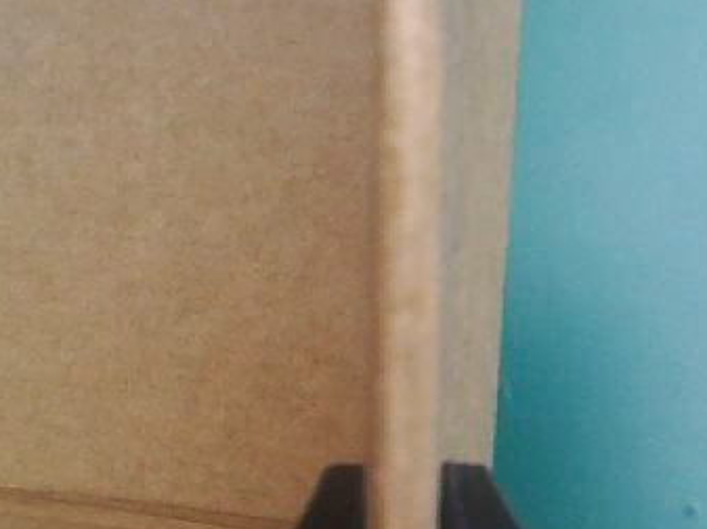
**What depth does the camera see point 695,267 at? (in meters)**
0.382 meters.

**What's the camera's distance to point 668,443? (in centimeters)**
36.7 centimeters.

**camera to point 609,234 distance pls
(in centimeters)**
39.5 centimeters.

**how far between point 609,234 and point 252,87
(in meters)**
0.249 meters.

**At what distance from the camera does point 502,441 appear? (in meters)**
0.385 meters.

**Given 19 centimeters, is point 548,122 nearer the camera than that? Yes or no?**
No.

